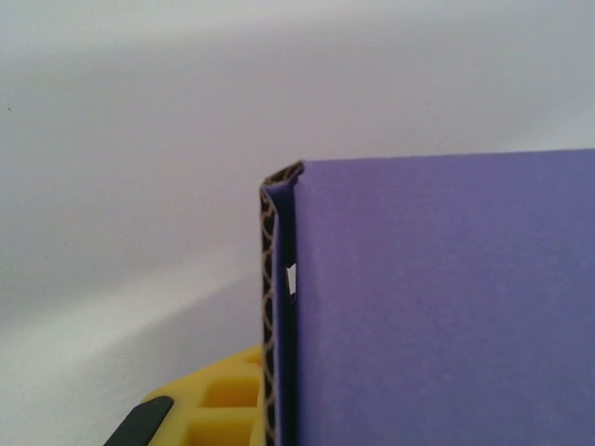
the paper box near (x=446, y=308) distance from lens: 5.1 cm
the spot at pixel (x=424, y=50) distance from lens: 29.1 cm
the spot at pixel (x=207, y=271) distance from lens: 19.6 cm
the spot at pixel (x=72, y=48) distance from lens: 19.2 cm
